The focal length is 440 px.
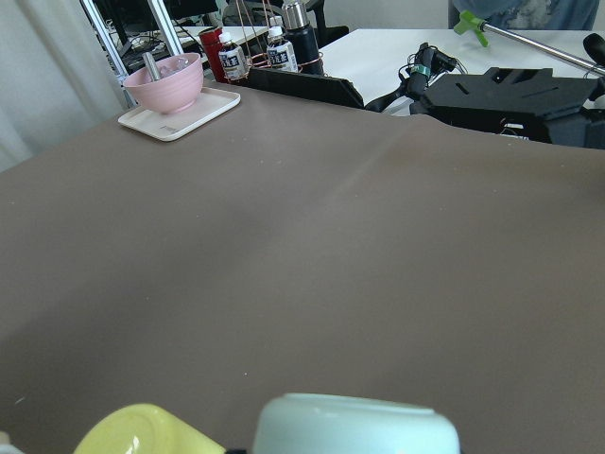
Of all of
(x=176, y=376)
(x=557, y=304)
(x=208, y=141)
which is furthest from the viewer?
(x=208, y=141)

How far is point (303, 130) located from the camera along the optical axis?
80.8 centimetres

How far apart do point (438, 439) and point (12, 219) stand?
94.8 cm

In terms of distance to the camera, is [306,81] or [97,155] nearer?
[306,81]

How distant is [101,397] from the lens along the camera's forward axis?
43.8 cm

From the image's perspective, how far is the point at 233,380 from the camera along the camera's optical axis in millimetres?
414

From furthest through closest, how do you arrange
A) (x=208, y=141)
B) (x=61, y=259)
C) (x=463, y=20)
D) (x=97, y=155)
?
1. (x=463, y=20)
2. (x=97, y=155)
3. (x=208, y=141)
4. (x=61, y=259)

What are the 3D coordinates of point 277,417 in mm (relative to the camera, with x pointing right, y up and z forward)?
(-6, -46, 104)

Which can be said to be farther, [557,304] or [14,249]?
[14,249]

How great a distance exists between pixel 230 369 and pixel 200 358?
39 millimetres

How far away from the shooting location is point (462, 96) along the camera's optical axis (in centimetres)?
70.2

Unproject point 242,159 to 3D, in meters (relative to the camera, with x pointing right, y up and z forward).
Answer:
(-0.109, 0.118, 0.781)

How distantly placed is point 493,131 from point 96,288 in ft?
2.01

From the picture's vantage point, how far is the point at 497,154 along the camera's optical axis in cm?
58.7

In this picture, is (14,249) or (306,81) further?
(306,81)

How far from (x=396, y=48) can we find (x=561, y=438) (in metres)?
1.24

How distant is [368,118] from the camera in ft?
2.55

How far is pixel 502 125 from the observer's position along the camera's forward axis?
0.65m

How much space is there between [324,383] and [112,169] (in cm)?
71.0

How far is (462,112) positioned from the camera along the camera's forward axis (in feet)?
2.22

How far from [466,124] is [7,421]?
2.317 ft

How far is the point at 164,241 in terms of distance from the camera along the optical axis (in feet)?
2.09

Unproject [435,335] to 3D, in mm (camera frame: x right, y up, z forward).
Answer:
(119, -99, 395)
